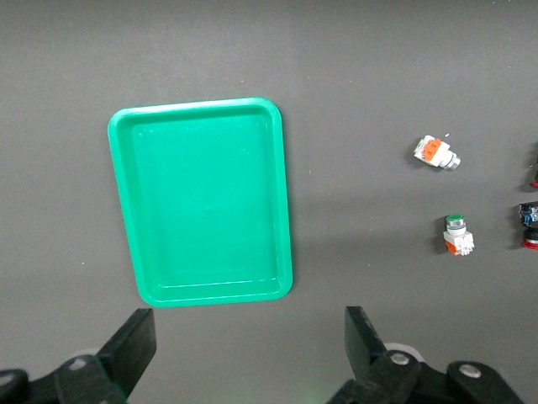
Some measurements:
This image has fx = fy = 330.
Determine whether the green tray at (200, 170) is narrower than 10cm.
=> No.
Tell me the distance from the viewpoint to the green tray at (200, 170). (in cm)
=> 53.1cm.
